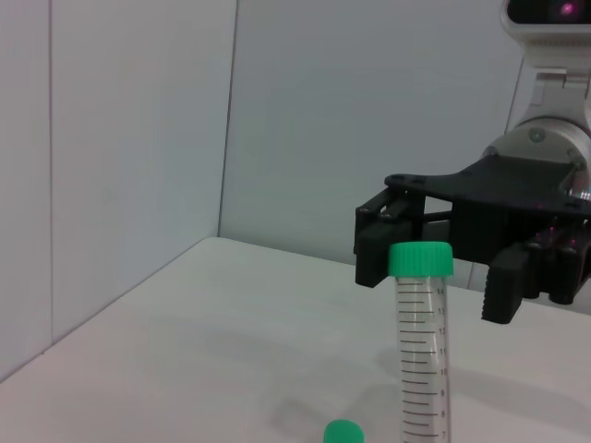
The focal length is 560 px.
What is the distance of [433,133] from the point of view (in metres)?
0.774

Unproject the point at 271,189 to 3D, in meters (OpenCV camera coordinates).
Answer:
(-0.027, -0.053, 0.858)

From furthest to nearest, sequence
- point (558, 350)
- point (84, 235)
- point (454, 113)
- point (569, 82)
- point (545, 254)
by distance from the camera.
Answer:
point (454, 113)
point (558, 350)
point (84, 235)
point (569, 82)
point (545, 254)

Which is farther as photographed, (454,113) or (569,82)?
(454,113)

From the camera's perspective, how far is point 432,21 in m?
0.737

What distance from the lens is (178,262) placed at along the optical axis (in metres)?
0.766

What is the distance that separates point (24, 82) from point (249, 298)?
36.1cm

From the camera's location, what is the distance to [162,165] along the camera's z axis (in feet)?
2.206

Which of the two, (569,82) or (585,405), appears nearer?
(569,82)

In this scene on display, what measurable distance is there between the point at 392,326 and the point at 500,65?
0.364 meters

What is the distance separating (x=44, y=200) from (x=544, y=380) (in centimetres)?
52.4

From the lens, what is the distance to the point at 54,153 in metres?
0.481

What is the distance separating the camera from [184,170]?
73.2 centimetres

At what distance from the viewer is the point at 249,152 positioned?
851 mm

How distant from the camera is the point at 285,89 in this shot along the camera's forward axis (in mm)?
811

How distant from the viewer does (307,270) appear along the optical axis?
2.623 ft

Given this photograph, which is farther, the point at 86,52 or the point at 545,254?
the point at 86,52

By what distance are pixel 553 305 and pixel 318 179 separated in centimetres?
37.6

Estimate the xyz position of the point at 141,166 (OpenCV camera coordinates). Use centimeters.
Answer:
(-16.3, -6.4, 62.7)

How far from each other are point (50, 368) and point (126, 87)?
0.906 ft

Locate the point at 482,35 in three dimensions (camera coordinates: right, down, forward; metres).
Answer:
(0.247, -0.242, 0.727)

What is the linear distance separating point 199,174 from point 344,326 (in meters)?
0.297

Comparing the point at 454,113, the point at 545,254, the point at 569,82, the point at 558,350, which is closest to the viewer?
the point at 545,254
